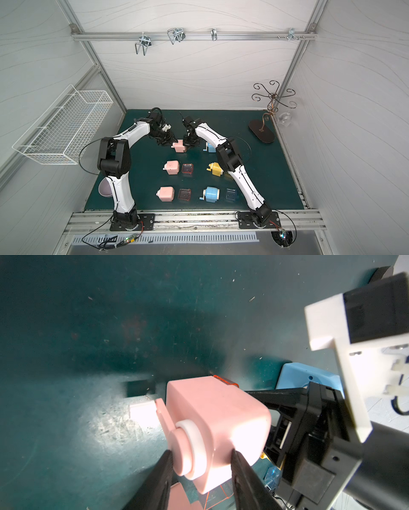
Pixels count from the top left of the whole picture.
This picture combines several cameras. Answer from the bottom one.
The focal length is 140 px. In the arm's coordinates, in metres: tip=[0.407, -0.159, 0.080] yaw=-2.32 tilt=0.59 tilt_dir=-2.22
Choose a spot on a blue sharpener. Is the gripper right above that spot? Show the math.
Blue sharpener: pixel (294, 375)
Spot straight below the gripper: (203, 460)
Gap right in the image ≈ 0.197 m
Gap up in the image ≈ 0.000 m
Image right, in the arm's axes = (cos(yaw), sin(yaw)) = (cos(-2.32), sin(-2.32)) = (-0.681, -0.732)
Image up, in the arm's axes = (-sin(yaw), cos(yaw)) = (0.732, -0.681)
Move = gap right × image right + gap up × image up = 0.197 × (-0.681, -0.732) + 0.000 × (0.732, -0.681) = (-0.134, -0.144) m
Target = tip + move = (0.407, -0.159) + (-0.134, -0.144) = (0.273, -0.303) m
Length of the move = √((-0.134)² + (-0.144)²) = 0.197 m
Lined up (within 0.02 m)? 0.197 ≥ 0.02, so no
